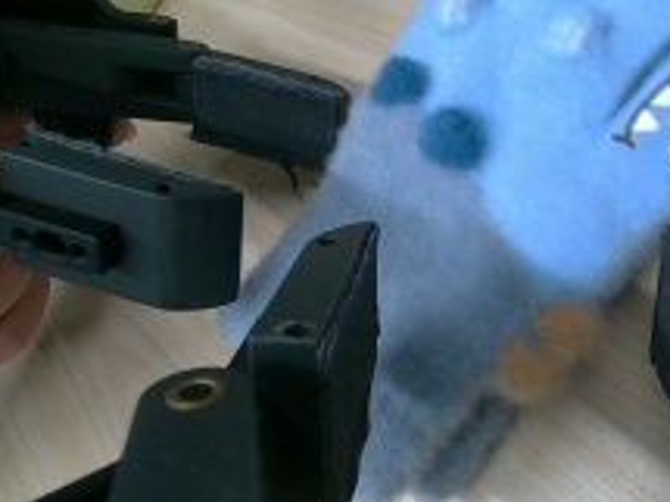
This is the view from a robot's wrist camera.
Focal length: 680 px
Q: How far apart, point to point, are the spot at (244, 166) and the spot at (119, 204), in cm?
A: Around 9.5 cm.
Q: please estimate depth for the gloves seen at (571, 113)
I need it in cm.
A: Around 12.0 cm.
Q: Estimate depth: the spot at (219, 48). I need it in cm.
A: Around 24.6 cm.
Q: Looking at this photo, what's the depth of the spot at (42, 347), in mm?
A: Around 256 mm.
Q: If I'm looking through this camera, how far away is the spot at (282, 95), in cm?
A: Around 16.9 cm.
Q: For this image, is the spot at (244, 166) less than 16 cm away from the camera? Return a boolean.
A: False
